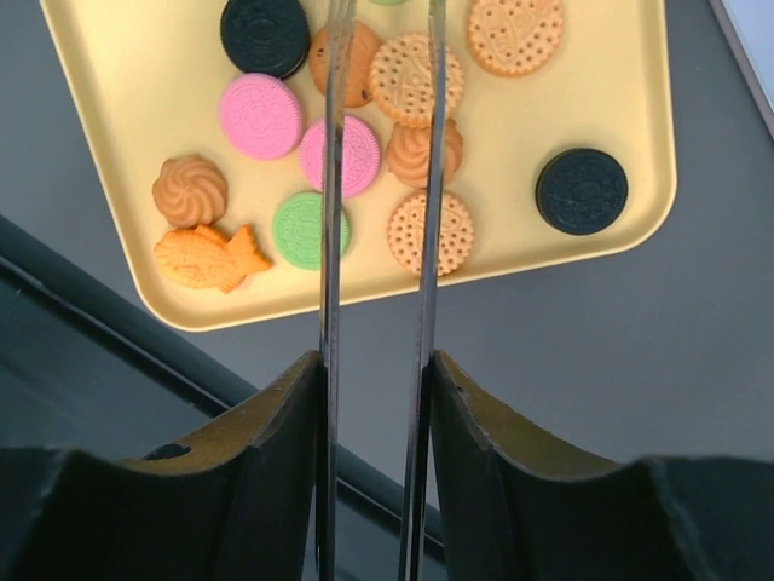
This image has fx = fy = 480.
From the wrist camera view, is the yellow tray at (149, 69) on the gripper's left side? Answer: Yes
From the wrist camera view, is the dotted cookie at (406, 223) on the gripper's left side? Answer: No
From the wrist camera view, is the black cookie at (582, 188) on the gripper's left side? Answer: No
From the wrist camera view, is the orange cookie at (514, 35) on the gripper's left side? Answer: No
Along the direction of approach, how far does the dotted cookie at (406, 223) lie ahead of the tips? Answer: 4.6 inches more.
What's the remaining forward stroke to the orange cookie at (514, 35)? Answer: It's 6.8 inches.
